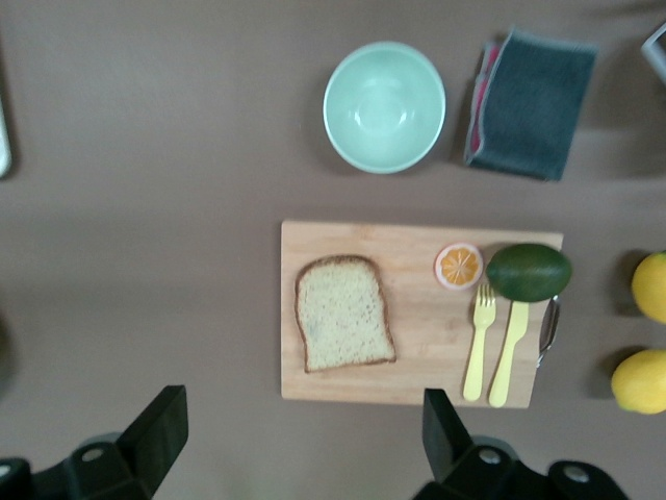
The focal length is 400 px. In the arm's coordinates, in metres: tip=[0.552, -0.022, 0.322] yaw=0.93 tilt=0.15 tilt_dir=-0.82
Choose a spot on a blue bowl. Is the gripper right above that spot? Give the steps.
Blue bowl: pixel (385, 98)
Going straight down, the gripper lands at: (330, 232)
Error right in the picture ≈ 0.061 m
Error up in the picture ≈ 0.147 m
Picture right, in the arm's axes = (cos(yaw), sin(yaw)) = (cos(0.93), sin(0.93)) = (0.598, 0.802)
Picture up, in the arm's axes = (-sin(yaw), cos(yaw)) = (-0.802, 0.598)
Move = error right · picture right + error up · picture up = 0.061 · (0.598, 0.802) + 0.147 · (-0.802, 0.598) = (-0.081, 0.137) m
New position = tip + move = (0.552, -0.022) + (-0.081, 0.137) = (0.471, 0.115) m
Distance to move = √((-0.081)² + 0.137²) = 0.159 m
Lined up (within 0.02 m)? 0.159 ≥ 0.02, so no
